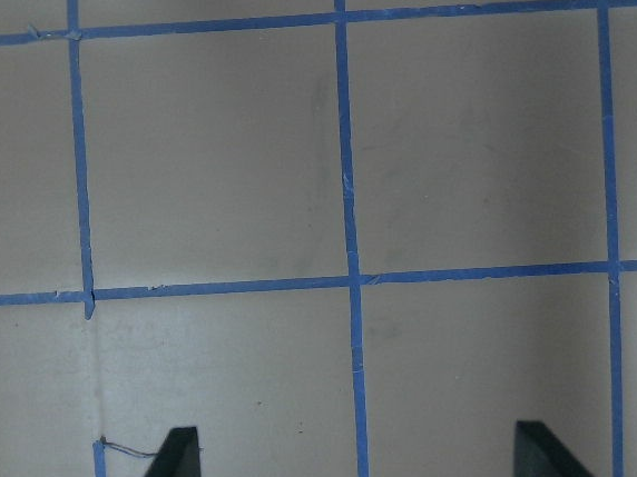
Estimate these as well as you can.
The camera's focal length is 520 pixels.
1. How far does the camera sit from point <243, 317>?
approximately 18.8 in
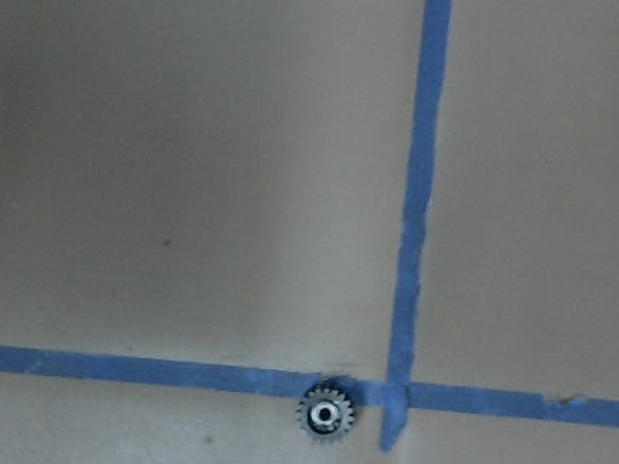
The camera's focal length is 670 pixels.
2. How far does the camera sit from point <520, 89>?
approximately 9.7 in
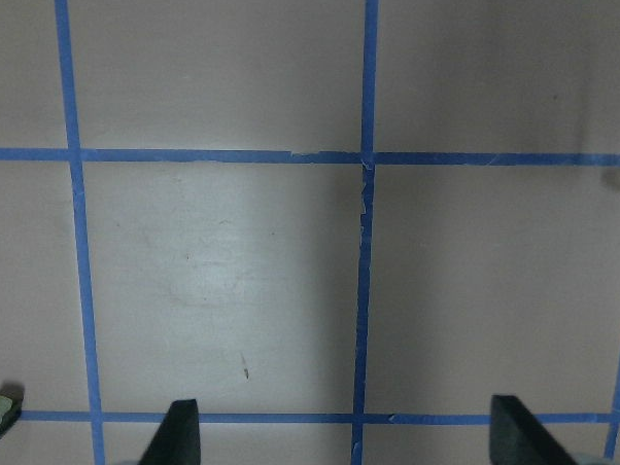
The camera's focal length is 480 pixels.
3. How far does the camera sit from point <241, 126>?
approximately 15.2 in
